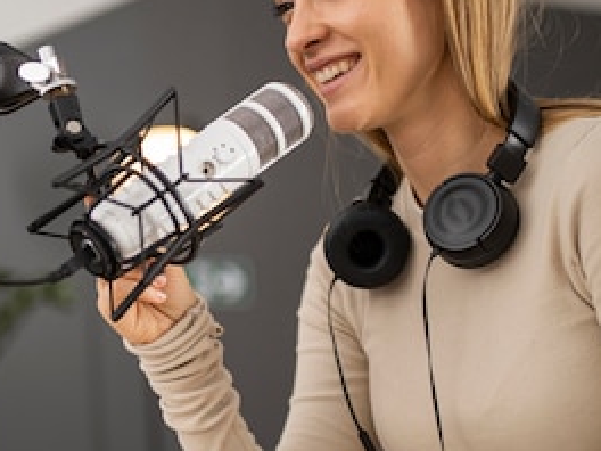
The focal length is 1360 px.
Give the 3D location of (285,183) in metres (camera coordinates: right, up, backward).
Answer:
(-0.03, 0.09, -2.93)

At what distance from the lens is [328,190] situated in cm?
284

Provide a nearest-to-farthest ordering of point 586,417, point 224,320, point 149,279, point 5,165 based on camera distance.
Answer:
point 149,279
point 586,417
point 224,320
point 5,165

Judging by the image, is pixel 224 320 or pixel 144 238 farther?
pixel 224 320

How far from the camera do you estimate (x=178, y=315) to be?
4.08 feet

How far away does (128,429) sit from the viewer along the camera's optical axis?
3035mm

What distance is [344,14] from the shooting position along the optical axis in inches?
53.4

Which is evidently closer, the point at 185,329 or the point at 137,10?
the point at 185,329

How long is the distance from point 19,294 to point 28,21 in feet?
4.21

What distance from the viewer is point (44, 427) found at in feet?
11.1

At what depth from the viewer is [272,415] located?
112 inches

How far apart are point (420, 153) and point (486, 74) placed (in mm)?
123

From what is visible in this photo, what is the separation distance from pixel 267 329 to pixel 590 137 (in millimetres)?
1718

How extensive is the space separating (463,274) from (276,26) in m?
1.78

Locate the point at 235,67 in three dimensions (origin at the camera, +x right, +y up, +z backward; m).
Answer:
(-0.14, 0.34, -2.96)

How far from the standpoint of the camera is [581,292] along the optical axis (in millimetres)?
1224

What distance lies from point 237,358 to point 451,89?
1.54 metres

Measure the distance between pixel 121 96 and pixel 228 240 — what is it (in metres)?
0.48

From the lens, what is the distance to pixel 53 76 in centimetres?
99

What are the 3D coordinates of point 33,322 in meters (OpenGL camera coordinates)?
(-0.68, -0.25, -3.45)

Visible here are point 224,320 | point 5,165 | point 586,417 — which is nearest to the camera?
point 586,417

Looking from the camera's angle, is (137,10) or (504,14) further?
(137,10)

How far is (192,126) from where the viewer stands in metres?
2.99
